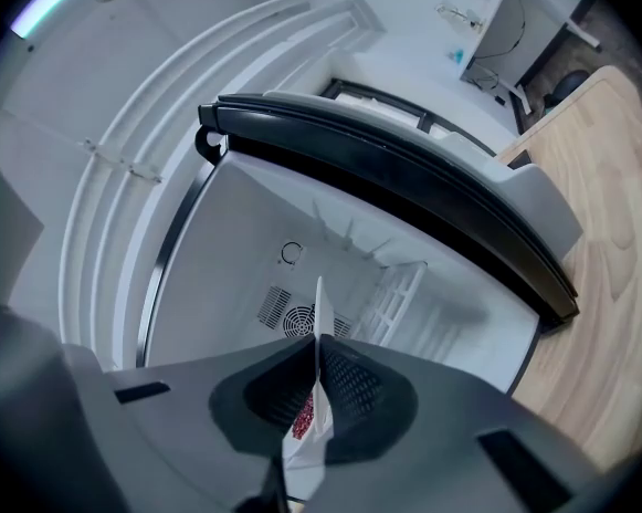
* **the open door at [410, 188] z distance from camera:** 107 millimeters
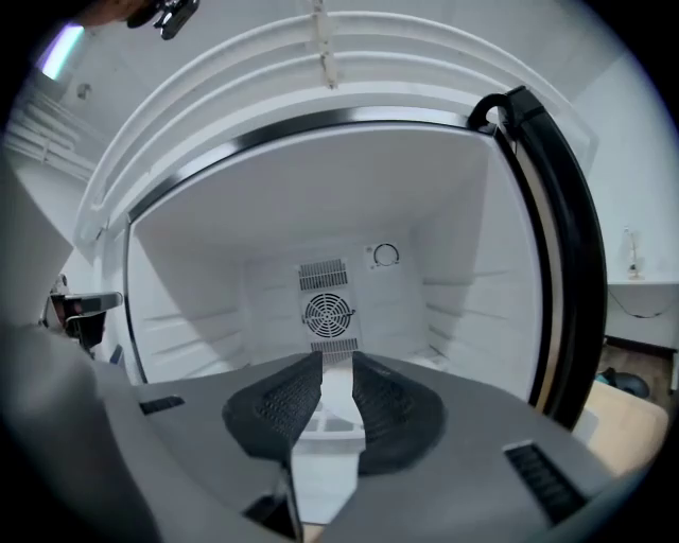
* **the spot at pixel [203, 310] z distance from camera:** 196 millimeters
